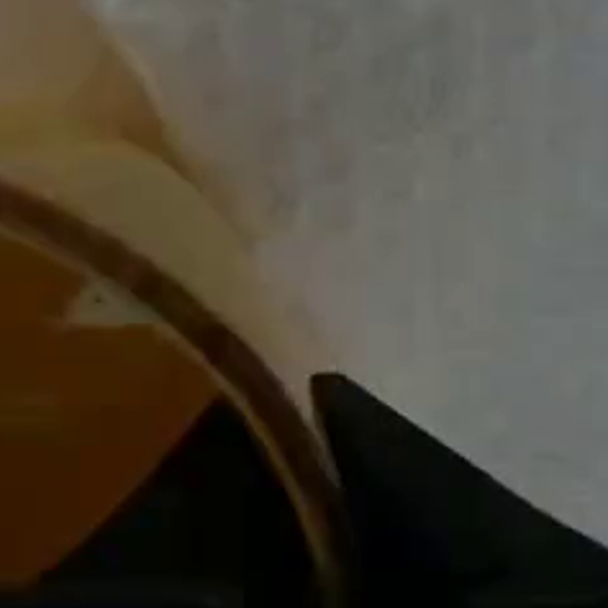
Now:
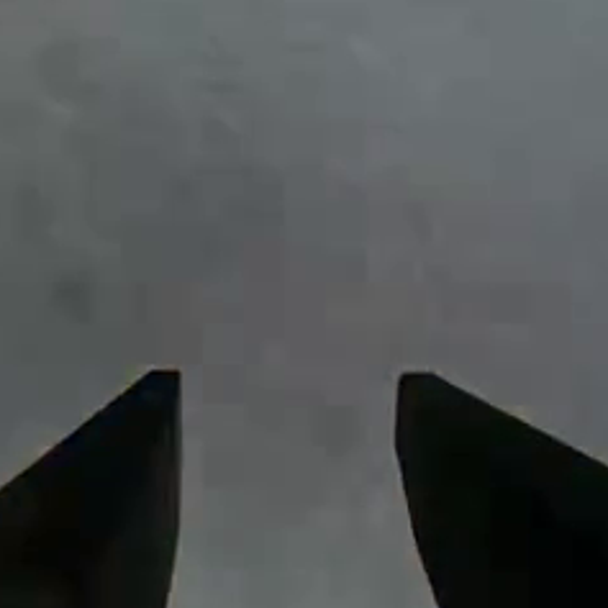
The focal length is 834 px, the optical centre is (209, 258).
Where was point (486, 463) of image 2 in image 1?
on the gripper
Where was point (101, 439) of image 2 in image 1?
on the gripper
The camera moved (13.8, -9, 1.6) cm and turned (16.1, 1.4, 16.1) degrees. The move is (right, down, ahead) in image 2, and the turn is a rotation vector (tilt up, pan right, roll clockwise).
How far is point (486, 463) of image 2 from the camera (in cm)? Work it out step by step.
In image 1: it moves with the camera, so can't triangulate
Depth ~ 7.8 cm
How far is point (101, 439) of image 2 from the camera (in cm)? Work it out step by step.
In image 1: it moves with the camera, so can't triangulate
Depth ~ 8.1 cm
